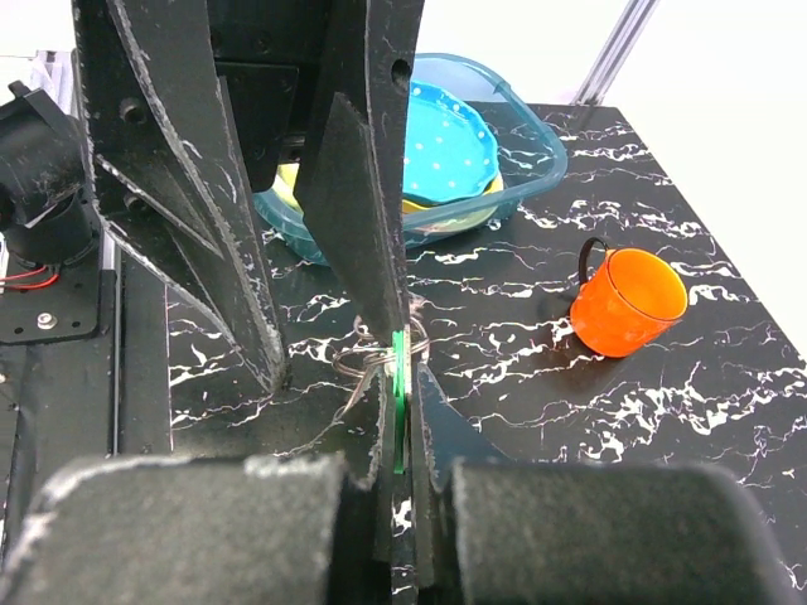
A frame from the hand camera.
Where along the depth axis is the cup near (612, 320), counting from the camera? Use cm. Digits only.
48.2
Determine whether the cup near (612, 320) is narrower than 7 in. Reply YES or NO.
YES
